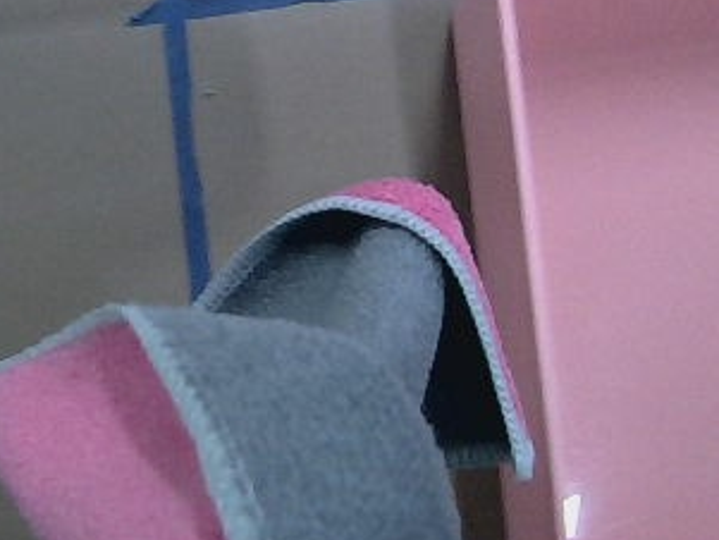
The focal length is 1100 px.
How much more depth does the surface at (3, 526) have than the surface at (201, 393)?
about 29.2 centimetres
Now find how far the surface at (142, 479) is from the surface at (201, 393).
about 1.5 centimetres
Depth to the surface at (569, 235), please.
about 48.3 centimetres
